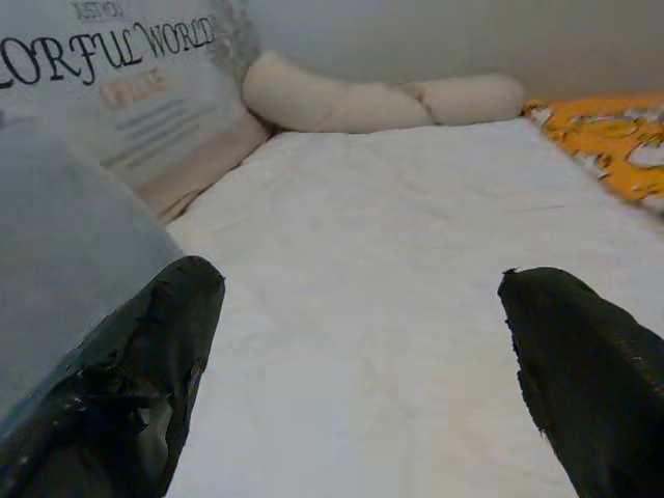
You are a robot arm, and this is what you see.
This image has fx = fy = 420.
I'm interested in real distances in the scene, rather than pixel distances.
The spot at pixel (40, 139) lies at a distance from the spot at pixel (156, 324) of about 18.7 inches.
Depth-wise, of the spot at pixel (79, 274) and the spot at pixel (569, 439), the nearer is the spot at pixel (569, 439).
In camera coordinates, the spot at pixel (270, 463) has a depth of 12.0 inches.
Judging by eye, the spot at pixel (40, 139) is 17.3 inches from the camera.
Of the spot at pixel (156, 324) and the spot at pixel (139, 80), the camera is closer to the spot at pixel (156, 324).
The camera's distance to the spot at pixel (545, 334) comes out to 3.3 inches.
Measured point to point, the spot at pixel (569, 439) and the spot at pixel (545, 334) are 0.7 inches apart.
